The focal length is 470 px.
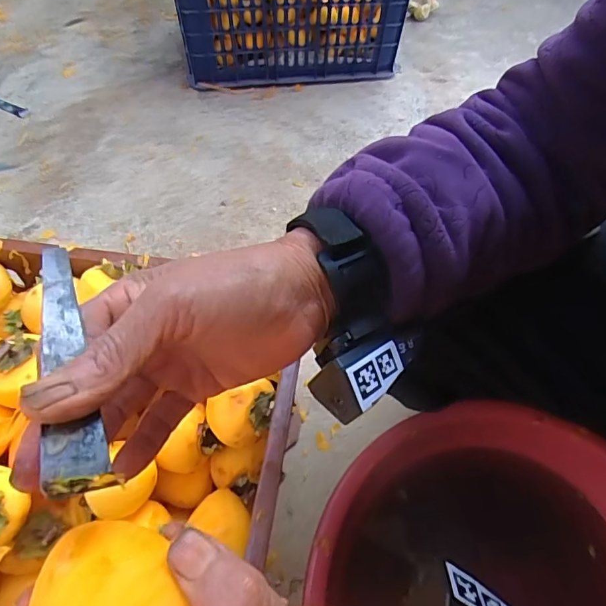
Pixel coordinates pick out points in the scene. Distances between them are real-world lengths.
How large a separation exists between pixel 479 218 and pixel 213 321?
0.15m

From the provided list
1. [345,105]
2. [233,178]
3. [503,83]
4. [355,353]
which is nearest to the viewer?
[355,353]

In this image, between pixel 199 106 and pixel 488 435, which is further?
pixel 199 106

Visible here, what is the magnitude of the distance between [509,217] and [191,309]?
0.19 meters

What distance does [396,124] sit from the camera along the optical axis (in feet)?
3.26

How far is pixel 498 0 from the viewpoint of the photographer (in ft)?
4.27

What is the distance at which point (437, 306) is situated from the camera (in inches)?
10.36

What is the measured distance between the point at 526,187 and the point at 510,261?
4.6 cm

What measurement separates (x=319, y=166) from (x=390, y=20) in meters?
0.39

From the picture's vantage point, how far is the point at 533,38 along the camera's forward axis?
1.20m

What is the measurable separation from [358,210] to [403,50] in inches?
44.11

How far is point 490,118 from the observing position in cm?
28.0

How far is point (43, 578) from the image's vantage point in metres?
0.17

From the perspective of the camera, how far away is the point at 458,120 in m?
0.28

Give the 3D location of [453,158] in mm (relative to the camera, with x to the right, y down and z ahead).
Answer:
(84, -81, 256)

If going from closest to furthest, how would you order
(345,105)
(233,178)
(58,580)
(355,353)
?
1. (58,580)
2. (355,353)
3. (233,178)
4. (345,105)

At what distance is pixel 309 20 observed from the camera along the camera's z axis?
964mm

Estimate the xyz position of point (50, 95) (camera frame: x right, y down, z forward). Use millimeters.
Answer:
(-558, -461, 1014)

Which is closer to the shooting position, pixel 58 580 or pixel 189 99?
pixel 58 580

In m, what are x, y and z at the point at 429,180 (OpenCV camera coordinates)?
(0.070, -0.068, 0.252)

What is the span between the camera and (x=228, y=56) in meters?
1.02

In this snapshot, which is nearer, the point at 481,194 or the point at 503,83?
the point at 481,194

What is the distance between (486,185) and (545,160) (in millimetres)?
47
